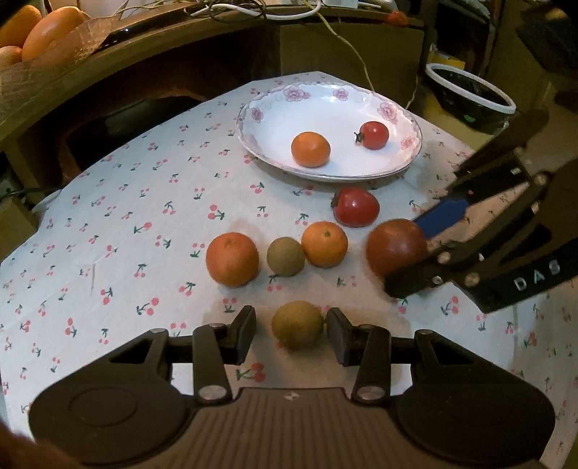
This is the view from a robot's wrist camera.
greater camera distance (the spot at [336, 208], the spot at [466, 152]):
the spot at [466, 152]
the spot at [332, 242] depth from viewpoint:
17.0 cm
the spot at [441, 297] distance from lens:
16.8 cm
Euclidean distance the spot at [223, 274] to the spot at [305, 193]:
10.2 cm
